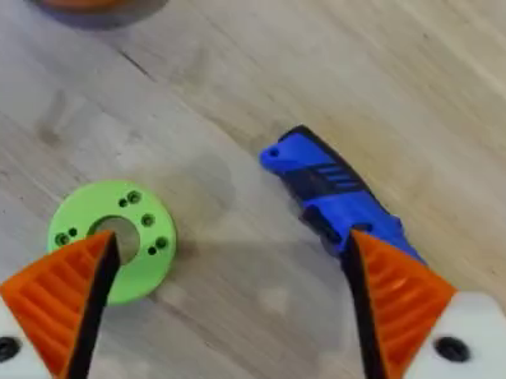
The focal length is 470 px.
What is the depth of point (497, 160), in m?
0.41
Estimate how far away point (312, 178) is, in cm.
34.2
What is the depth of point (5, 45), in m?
0.34
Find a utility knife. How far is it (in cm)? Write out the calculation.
Pixel: (338, 203)
Endpoints: (315, 231), (365, 184)
Size in the image = √((365 - 315)² + (231 - 184)²) = 69 px
Physical size ≈ 5.1 cm
Distance = focal length · physical size / size in the image = 470 · 5.1 / 69 = 34.7 cm
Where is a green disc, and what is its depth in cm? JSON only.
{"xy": [84, 211], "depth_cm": 32.7}
